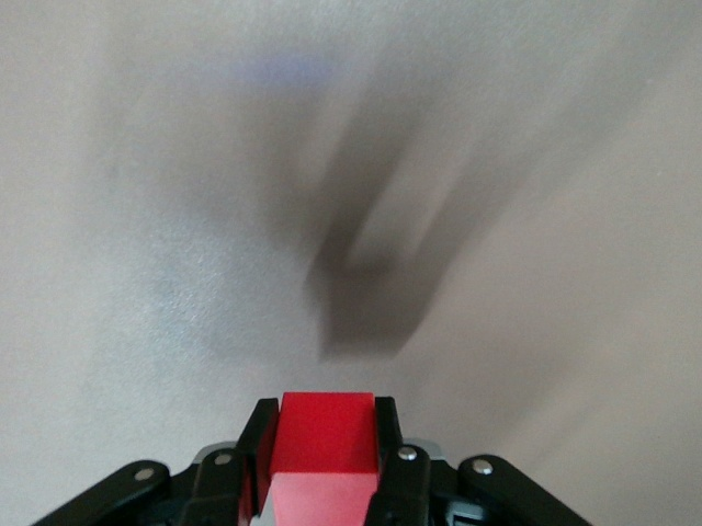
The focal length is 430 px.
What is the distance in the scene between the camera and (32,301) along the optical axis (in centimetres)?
17.3

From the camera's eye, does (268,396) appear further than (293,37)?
Yes

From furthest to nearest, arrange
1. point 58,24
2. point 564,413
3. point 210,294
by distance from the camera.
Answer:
point 564,413 > point 210,294 > point 58,24

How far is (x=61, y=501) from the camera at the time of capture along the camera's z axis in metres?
0.24

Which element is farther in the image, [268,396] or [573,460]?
[573,460]

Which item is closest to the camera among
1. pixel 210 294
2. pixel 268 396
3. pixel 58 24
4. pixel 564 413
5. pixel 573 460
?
pixel 58 24

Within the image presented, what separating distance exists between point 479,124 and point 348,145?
0.157 ft

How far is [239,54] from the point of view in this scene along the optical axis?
5.32 inches

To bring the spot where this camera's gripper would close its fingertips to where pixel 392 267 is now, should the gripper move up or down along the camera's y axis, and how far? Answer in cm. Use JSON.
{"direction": "up", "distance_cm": 5.8}

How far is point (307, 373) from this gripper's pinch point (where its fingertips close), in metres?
0.04

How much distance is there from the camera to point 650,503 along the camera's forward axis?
11.02 inches

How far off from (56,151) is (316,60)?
0.10 m

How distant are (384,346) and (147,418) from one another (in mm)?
124

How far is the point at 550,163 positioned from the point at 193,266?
145 mm

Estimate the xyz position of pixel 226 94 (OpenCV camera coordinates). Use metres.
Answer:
(-0.042, -0.057, 0.141)

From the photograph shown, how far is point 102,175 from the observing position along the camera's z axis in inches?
5.93

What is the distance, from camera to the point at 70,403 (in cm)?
20.2

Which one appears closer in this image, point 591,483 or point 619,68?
point 619,68

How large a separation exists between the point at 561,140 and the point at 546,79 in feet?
0.08

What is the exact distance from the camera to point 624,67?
5.74 inches

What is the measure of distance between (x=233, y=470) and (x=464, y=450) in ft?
0.55

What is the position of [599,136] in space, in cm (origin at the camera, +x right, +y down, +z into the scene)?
(9.2, -4.8, 15.7)

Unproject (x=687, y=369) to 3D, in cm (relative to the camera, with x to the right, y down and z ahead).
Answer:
(17.5, 5.5, 22.1)

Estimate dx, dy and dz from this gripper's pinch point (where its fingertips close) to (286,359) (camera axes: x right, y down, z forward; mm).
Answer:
(-20, -15, 34)

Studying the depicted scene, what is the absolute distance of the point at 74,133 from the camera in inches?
5.63

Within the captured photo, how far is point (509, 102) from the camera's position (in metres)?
0.15

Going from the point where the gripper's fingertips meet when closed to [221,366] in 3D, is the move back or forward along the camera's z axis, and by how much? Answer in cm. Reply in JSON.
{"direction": "forward", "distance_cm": 3.3}
